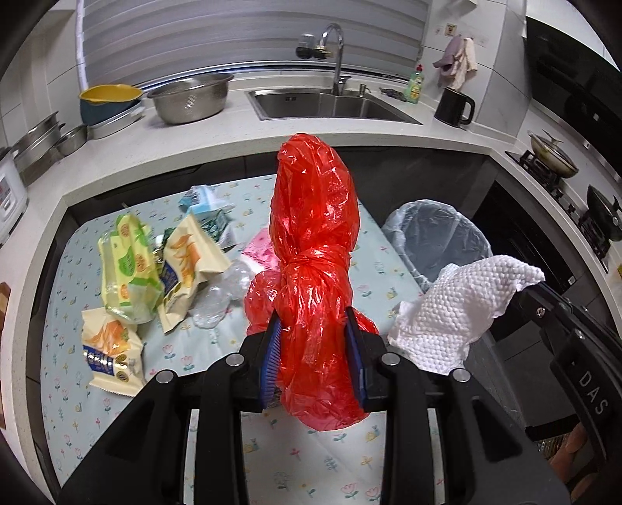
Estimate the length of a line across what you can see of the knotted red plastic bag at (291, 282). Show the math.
True size ≈ 5.2 cm
Endpoints: (251, 284), (348, 280)
Size in the image = √((348 − 251)² + (284 − 280)²) = 97 px
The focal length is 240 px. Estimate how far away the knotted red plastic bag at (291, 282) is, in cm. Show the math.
Distance from the camera = focal length × true size ÷ size in the image = 240 × 5.2 ÷ 97 = 12.9 cm
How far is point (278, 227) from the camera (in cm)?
12.6
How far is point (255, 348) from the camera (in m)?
0.085
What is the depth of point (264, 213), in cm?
41.8
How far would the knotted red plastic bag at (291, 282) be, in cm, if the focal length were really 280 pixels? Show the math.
Distance from the camera = focal length × true size ÷ size in the image = 280 × 5.2 ÷ 97 = 15.0 cm
